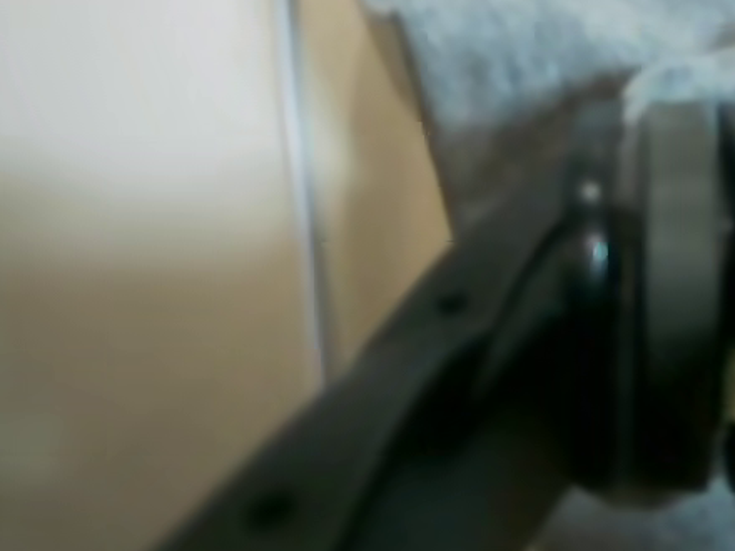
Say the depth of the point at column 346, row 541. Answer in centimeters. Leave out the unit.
7
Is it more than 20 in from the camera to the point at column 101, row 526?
No
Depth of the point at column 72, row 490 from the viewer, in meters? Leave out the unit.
0.25
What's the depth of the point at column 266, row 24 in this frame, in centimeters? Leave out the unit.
20
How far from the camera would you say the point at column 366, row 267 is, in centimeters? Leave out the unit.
20
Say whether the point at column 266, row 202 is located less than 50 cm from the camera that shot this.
Yes
